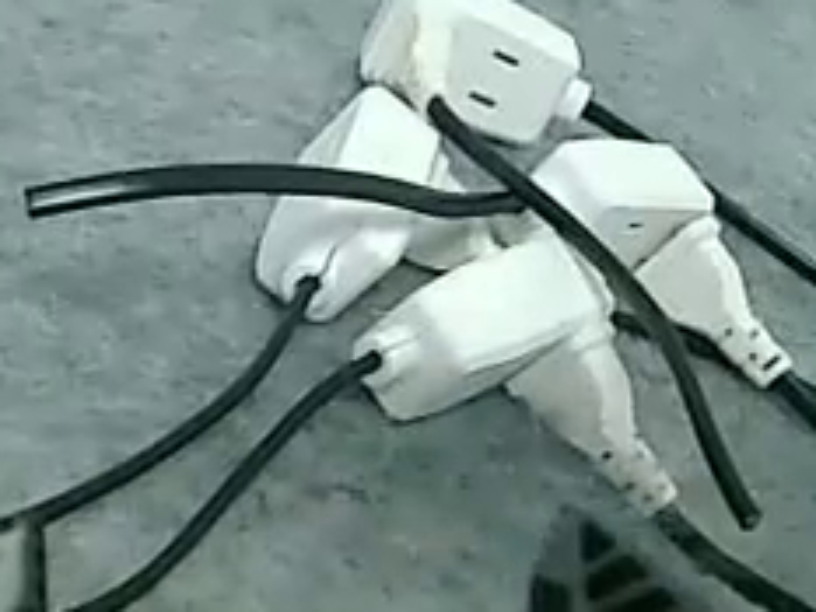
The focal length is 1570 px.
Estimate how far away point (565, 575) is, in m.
0.117
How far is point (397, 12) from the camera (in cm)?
39.4
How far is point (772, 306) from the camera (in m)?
0.396
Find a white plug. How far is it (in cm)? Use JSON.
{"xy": [457, 40], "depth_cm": 38.7}
